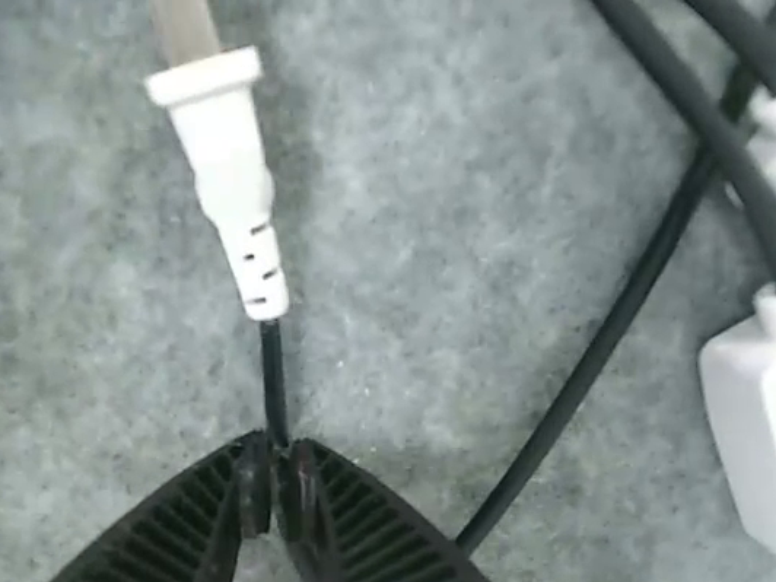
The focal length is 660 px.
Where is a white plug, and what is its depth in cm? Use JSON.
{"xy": [206, 98], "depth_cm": 8.9}
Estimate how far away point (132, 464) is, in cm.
11.8
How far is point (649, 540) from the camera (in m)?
0.14
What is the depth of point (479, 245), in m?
0.11
